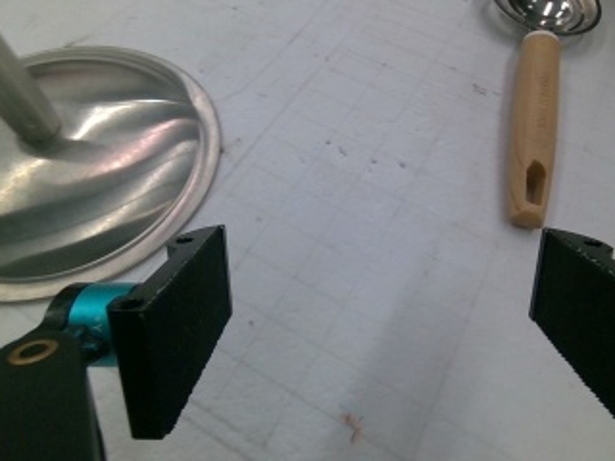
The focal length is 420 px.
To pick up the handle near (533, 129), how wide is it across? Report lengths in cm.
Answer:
Approximately 2.1 cm.
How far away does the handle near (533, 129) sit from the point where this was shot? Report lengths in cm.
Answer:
The camera is 20.1 cm from the handle near (533, 129).
